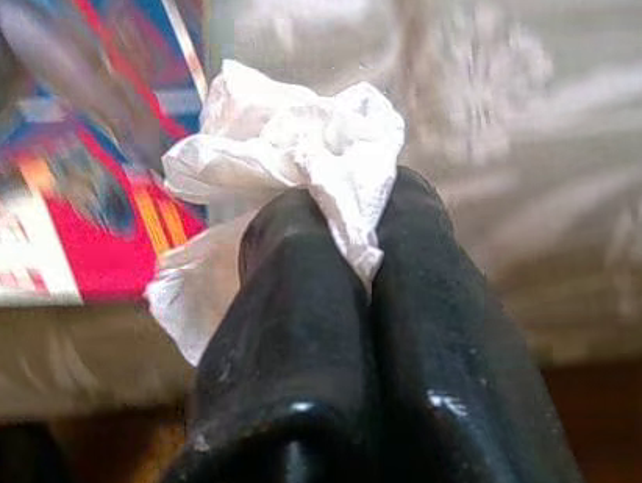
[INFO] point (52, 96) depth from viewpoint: 9.5 inches
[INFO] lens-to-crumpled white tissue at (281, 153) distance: 3.7 inches
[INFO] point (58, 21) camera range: 9.5 inches
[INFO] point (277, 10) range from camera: 10.1 inches
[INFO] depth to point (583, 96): 9.8 inches
